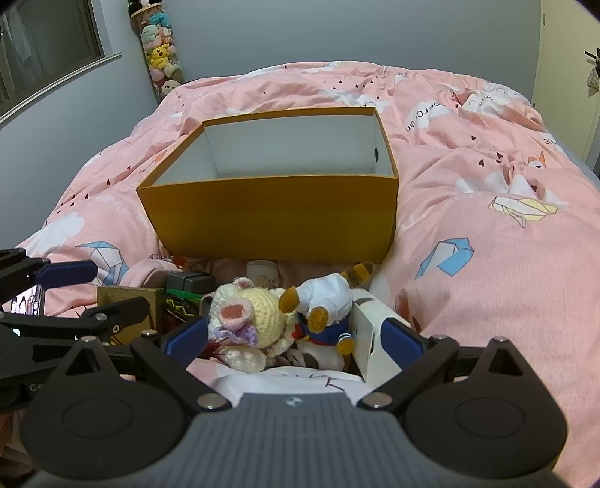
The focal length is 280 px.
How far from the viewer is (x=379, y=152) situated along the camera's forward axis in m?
0.375

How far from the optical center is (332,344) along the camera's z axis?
0.767ft

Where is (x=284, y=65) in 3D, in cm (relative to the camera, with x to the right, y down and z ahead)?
(-4.7, -87.7, 111.3)

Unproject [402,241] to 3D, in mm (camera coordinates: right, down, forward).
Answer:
(114, -11, 284)

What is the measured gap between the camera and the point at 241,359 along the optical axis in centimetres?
21.7

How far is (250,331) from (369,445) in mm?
177

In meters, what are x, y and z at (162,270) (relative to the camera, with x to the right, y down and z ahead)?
(-0.150, 0.020, 0.294)

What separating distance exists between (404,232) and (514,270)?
5.95 inches

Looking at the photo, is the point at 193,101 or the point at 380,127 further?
the point at 193,101

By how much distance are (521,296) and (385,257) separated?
0.602ft

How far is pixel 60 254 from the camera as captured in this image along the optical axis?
0.281 m

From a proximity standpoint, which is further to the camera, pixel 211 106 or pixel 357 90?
pixel 357 90

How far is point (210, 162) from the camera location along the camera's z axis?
47.9cm

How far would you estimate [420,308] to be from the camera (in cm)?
19.2

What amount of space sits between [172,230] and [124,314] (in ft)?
0.673

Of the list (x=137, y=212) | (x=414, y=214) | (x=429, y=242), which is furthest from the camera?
(x=137, y=212)

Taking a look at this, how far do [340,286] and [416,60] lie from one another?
7.481 feet

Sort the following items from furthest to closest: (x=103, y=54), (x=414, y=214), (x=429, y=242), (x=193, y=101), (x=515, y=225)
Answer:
(x=103, y=54), (x=193, y=101), (x=414, y=214), (x=429, y=242), (x=515, y=225)

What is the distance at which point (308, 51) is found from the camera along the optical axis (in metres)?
1.741

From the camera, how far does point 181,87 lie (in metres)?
1.108

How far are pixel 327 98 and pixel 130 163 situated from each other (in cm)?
56.9

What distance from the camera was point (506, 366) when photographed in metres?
0.065

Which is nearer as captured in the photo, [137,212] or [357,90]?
[137,212]
